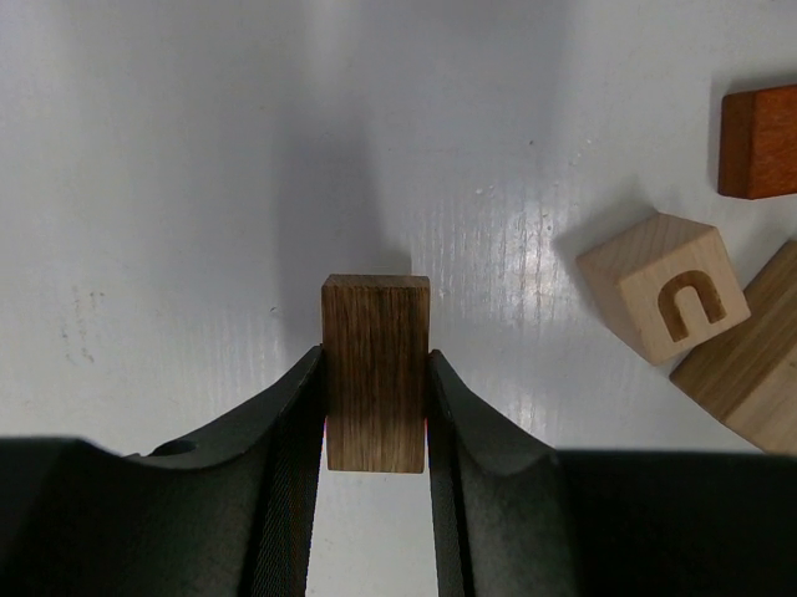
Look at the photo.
Once the image is turned upside down by a half-turn rotation, is the dark brown block near (375, 326) on the right or left of the small reddish cube near (760, 141)? Answer: right
Which direction of camera yaw, right or left, would bring the notched tan cube near (663, 302) closer to the middle of the image? Answer: right
From the camera's view, the space between the longer tan block near (747, 373) and the dark brown block near (375, 326) lies on which side of the dark brown block near (375, 326), right or left? Answer: right
Which way should the camera turn, left or right, for the longer tan block near (747, 373) to leave the frame before whatever is at the centre of the current view does? Answer: left
With respect to the small reddish cube near (760, 141), does a leftward slide of the gripper in the camera image move it toward it or away from it? Answer: away from it
Reading the picture upward from its lower edge, which comes last, the longer tan block near (747, 373) or the small reddish cube near (760, 141)? Answer: the small reddish cube
